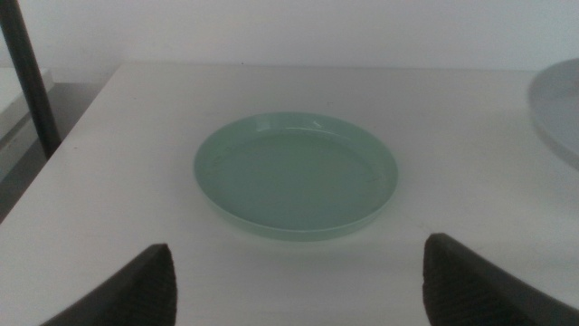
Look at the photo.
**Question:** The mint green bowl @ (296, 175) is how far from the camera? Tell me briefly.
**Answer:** Roughly 38.0 centimetres.

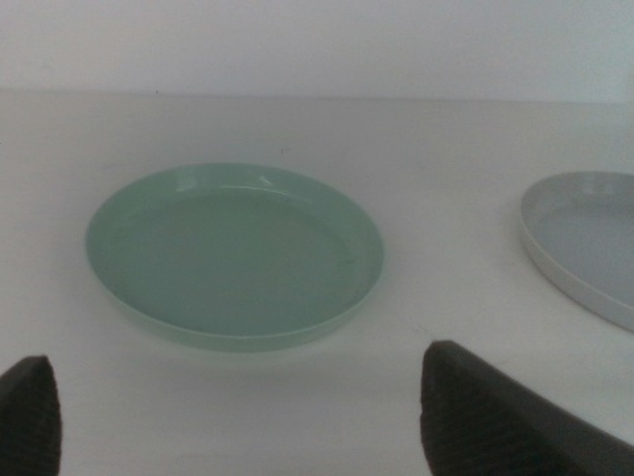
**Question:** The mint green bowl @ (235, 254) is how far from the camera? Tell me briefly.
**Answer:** Roughly 38.0 centimetres.

